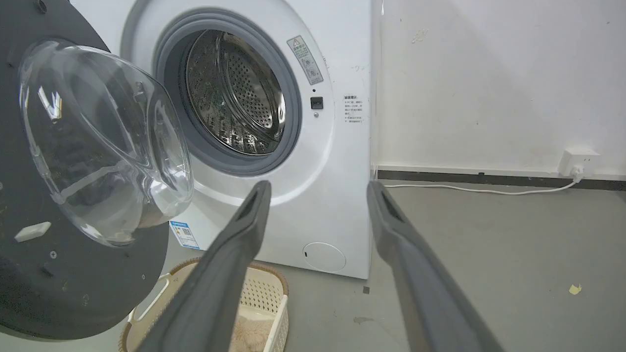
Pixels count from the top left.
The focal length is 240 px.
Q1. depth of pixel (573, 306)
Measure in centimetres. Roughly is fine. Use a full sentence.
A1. Relative to the camera, pixel (573, 306) sits at a depth of 52 cm.

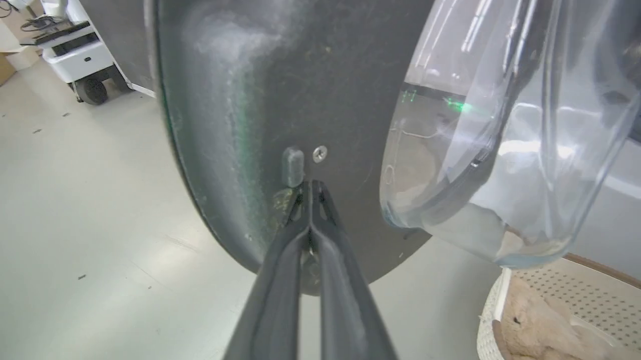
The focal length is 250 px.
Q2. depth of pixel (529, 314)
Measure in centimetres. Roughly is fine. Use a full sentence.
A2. Relative to the camera, pixel (529, 314) sits at a depth of 38 cm.

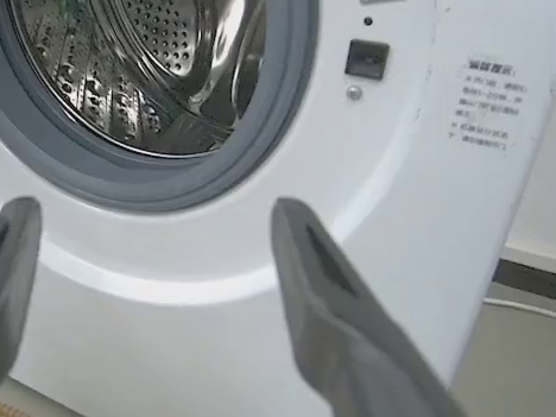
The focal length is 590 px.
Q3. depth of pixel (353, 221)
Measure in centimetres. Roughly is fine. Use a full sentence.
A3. Relative to the camera, pixel (353, 221) sits at a depth of 40 cm.

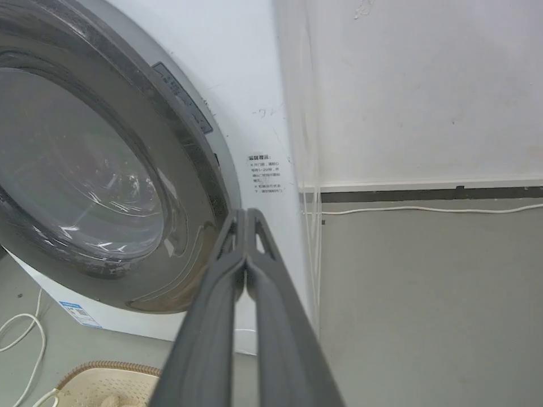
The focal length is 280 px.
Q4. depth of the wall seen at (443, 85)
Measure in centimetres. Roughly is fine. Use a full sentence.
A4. Relative to the camera, the wall seen at (443, 85) sits at a depth of 69 cm.

